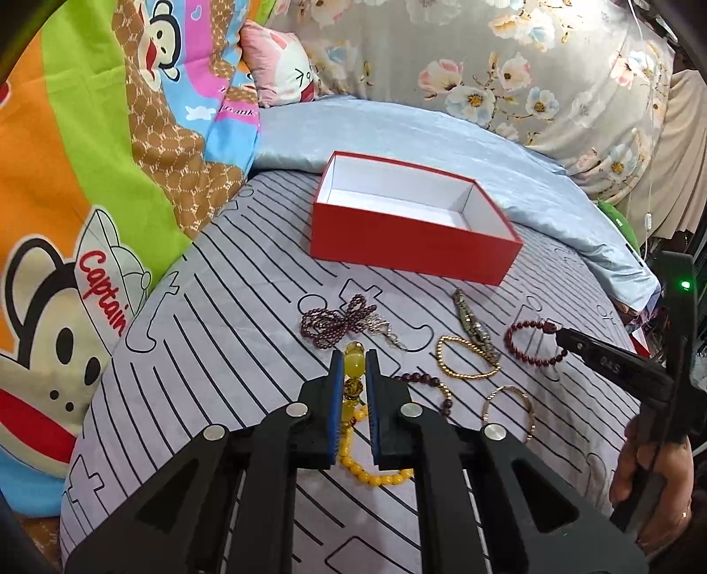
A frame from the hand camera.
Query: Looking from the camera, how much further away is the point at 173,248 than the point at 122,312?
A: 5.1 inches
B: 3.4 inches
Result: B
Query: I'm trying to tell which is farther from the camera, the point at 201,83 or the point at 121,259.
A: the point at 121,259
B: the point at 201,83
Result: B
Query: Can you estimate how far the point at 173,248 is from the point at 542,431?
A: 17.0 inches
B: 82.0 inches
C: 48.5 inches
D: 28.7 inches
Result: A
